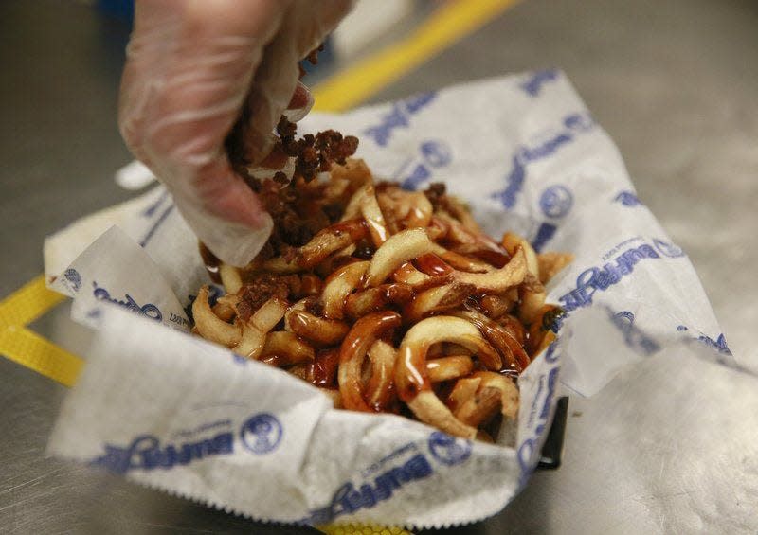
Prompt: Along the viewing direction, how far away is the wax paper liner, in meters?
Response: 0.430 meters

